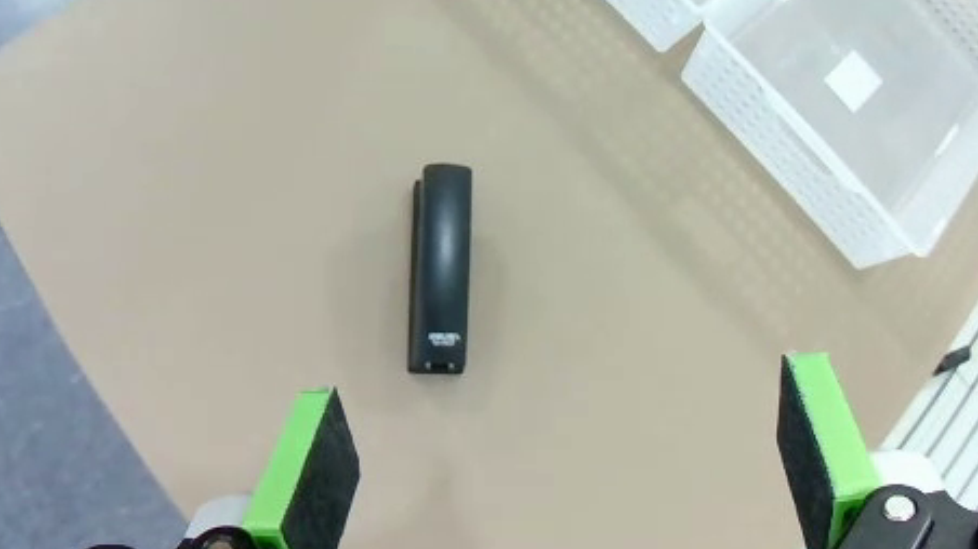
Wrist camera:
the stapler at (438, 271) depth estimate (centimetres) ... 42.1
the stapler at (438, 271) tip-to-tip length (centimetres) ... 11.5
